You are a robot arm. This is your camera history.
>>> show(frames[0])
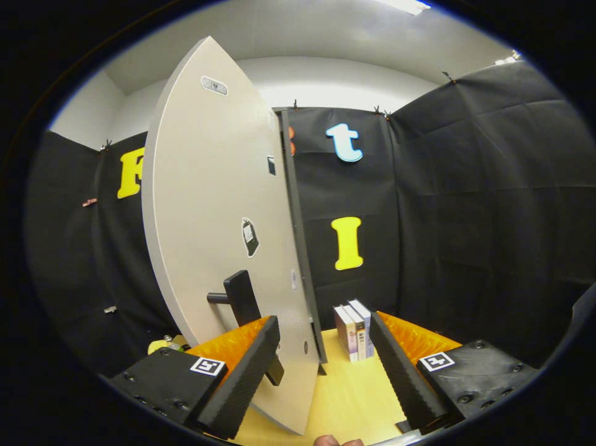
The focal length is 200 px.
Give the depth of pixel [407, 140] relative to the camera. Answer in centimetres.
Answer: 81.2 centimetres
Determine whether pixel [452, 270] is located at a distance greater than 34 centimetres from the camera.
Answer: Yes
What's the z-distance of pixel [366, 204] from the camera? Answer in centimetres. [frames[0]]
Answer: 93.2 centimetres
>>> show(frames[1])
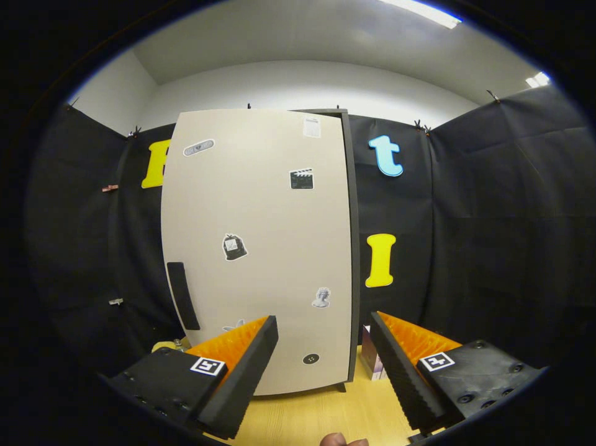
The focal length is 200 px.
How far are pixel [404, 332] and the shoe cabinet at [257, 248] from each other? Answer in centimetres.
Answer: 25.6 centimetres
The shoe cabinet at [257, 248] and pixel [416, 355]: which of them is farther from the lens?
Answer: The shoe cabinet at [257, 248]
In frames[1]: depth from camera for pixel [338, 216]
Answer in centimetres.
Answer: 33.7 centimetres
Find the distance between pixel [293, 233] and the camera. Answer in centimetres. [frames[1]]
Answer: 32.8 centimetres
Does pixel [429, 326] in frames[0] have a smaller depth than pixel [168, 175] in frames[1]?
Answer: No
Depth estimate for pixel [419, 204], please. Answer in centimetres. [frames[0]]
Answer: 82.0 centimetres
